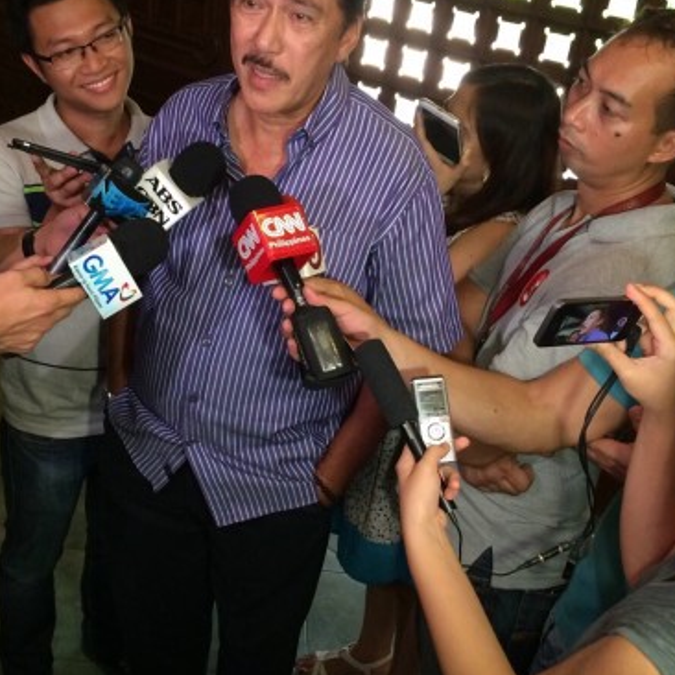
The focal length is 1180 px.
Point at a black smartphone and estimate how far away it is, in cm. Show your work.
Pixel: (589, 321)
Edge pixels: (537, 332), (639, 312)
Span in the image = √((639 - 537)² + (332 - 312)²) = 104 px
Actual span ≈ 11.0 cm
Distance from the camera = focal length · actual span / span in the image = 1180 · 11.0 / 104 = 124.8 cm
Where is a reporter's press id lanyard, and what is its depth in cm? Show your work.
Pixel: (548, 253)
Edge pixels: (476, 347), (661, 183)
Span in the image = √((661 - 476)² + (347 - 183)²) = 247 px
Actual span ≈ 33.5 cm
Distance from the camera = focal length · actual span / span in the image = 1180 · 33.5 / 247 = 160.0 cm
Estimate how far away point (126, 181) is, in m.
1.377
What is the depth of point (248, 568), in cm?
155.3
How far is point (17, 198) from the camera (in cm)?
171.5
